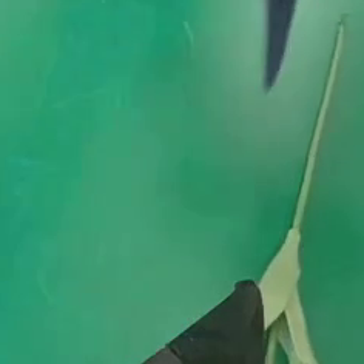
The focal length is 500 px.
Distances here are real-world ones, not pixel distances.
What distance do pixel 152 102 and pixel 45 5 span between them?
9.7 centimetres

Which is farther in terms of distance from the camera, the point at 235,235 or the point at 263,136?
the point at 263,136

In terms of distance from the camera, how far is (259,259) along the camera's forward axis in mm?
273

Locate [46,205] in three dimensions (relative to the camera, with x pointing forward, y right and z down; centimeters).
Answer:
(27.8, -6.8, 1.3)

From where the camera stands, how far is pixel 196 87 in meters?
0.33

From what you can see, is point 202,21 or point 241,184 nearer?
point 241,184

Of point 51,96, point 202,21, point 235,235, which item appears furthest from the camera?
point 202,21

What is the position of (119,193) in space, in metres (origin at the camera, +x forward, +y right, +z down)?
(0.286, -0.032, 0.007)

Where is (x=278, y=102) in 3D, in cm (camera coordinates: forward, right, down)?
(33.2, 6.5, -5.3)

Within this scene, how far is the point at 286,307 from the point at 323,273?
0.03 m

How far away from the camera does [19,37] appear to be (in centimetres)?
33.3

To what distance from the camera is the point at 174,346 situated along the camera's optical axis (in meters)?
0.07

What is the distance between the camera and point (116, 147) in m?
0.30

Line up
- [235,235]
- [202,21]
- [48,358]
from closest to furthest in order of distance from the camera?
[48,358]
[235,235]
[202,21]

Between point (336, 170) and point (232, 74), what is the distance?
9.5 cm

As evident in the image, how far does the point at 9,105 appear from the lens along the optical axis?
0.31m

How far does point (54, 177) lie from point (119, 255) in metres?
0.06

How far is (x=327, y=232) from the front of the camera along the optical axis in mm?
286

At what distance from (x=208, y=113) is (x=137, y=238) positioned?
9.6 cm

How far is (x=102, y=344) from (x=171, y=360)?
0.19 metres

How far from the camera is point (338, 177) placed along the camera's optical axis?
0.31 m

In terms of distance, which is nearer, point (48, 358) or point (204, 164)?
point (48, 358)

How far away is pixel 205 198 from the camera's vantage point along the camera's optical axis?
0.29 metres
